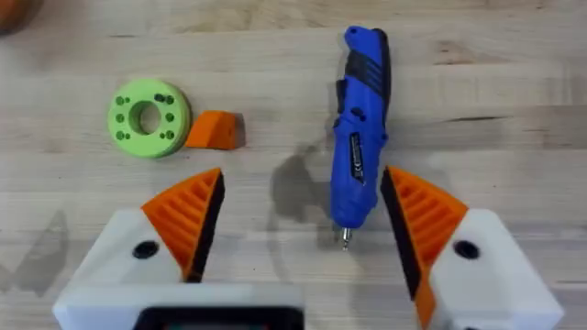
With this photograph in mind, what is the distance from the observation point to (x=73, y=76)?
1.304ft

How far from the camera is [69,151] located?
0.399m

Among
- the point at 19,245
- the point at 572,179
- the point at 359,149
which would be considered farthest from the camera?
the point at 19,245

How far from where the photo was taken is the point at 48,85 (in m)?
0.400

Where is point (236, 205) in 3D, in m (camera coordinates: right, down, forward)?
(-0.070, 0.052, 0.381)

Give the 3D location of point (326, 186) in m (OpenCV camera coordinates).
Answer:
(0.031, 0.029, 0.372)

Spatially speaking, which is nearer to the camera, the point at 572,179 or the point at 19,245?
the point at 572,179

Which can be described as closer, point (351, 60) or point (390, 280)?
point (351, 60)

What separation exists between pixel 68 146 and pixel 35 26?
15.0 centimetres

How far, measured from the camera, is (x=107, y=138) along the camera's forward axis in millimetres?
394

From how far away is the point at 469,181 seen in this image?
0.358 meters

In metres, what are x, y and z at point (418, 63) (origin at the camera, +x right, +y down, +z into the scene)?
(0.130, -0.104, 0.361)

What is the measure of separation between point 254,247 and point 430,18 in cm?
31.7

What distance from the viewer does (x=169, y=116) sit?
370 mm

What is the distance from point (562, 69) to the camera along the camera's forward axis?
1.142 ft

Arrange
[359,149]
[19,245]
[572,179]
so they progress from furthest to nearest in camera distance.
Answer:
1. [19,245]
2. [572,179]
3. [359,149]

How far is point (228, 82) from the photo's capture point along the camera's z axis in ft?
1.248

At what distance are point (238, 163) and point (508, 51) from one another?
0.313 m

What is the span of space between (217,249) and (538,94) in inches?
15.18

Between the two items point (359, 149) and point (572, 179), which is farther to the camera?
point (572, 179)

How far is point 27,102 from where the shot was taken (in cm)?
40.3

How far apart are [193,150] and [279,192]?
11.1 cm

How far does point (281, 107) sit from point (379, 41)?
0.404 ft
